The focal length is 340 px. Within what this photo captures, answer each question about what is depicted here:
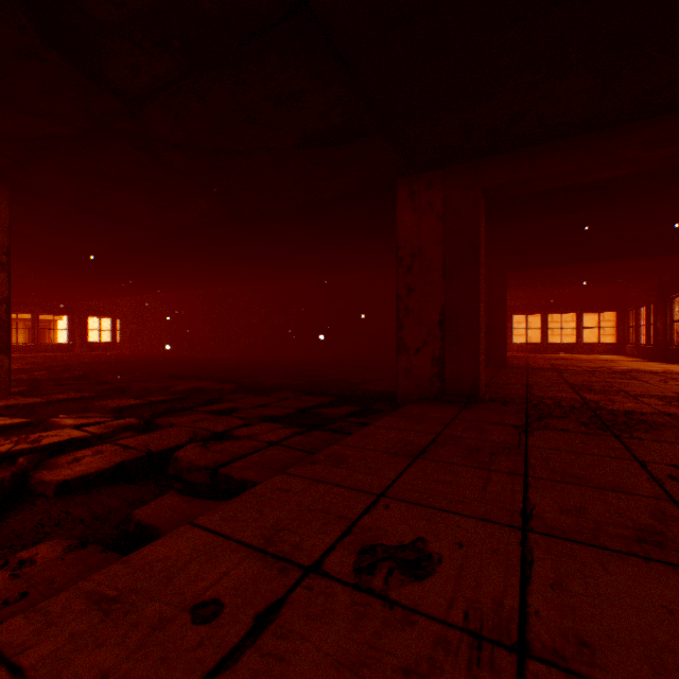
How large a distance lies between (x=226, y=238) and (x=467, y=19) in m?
5.40

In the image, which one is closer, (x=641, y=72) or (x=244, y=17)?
(x=244, y=17)

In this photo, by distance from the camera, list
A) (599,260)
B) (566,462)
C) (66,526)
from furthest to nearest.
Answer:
(599,260), (566,462), (66,526)

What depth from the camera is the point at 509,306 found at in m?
17.0

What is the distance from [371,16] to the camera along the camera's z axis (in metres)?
2.06

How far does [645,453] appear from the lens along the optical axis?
204cm

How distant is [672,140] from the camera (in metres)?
2.95

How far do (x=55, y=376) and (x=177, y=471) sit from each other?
633cm

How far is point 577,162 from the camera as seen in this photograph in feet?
10.8

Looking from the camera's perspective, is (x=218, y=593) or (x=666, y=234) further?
(x=666, y=234)

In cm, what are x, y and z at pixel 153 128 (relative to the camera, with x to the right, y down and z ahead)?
(-175, -198, 319)

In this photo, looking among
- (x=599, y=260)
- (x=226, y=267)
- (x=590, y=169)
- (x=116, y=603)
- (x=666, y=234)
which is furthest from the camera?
(x=226, y=267)

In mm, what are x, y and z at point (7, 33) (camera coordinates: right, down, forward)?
(-1974, -1822, 2021)

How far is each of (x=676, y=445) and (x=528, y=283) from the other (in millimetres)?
11081

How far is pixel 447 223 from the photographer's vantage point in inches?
152

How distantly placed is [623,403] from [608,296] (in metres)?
14.6

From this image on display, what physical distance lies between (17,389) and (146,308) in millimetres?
10226

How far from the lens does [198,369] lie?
25.3 ft

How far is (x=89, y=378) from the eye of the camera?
23.2 feet

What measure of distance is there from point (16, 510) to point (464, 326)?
3.78 metres

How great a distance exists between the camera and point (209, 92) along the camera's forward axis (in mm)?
2721

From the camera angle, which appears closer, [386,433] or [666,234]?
[386,433]

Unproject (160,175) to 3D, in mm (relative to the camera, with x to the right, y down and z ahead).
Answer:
(-2199, -2016, 4176)
